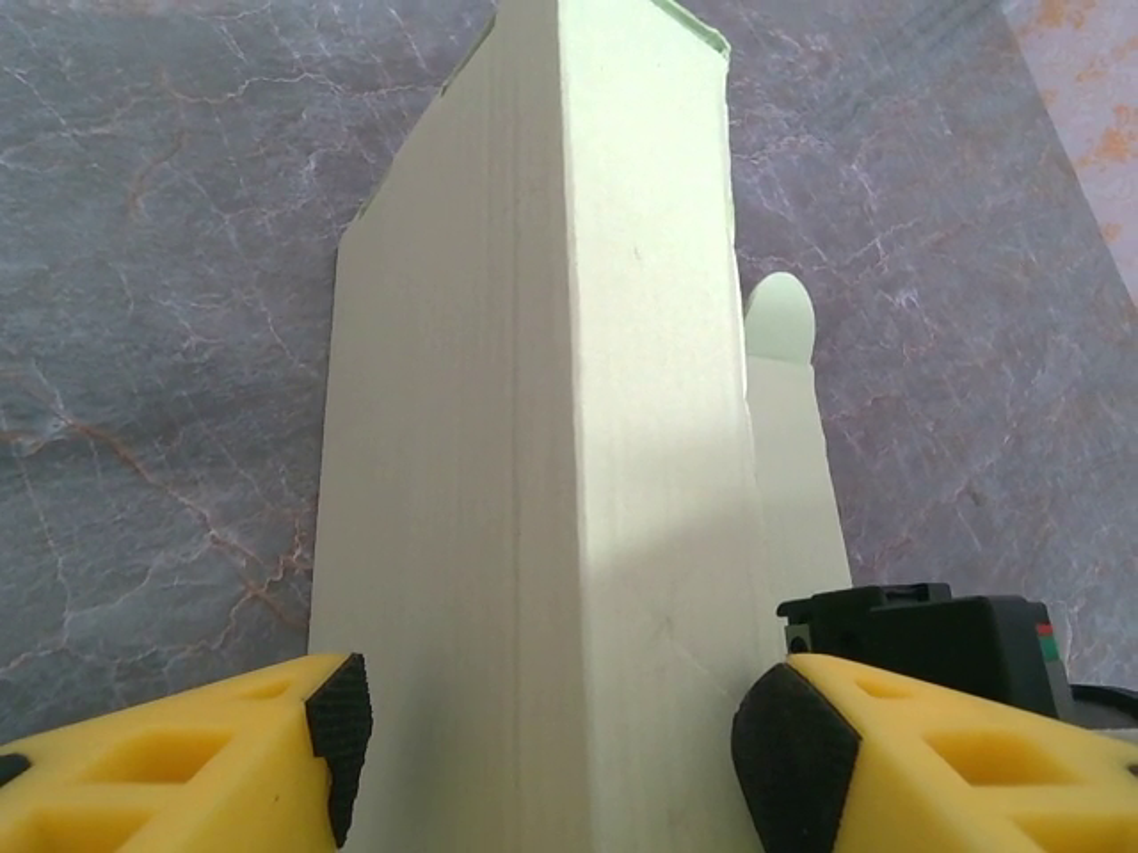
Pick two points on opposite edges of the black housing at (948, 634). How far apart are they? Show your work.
True span ≈ 4.7 cm
Endpoints: (800, 598), (1063, 663)
Span in pixels = √((1063 - 800)² + (663 - 598)²) = 271 px
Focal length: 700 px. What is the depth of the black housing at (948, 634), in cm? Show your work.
Depth = focal length · true span / span in pixels = 700 · 4.7 / 271 = 12.1 cm
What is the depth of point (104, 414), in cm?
14.3
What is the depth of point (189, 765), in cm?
7.1
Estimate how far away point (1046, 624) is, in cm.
10.6
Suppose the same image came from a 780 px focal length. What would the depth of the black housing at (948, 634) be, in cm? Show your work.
Depth = focal length · true span / span in pixels = 780 · 4.7 / 271 = 13.5 cm
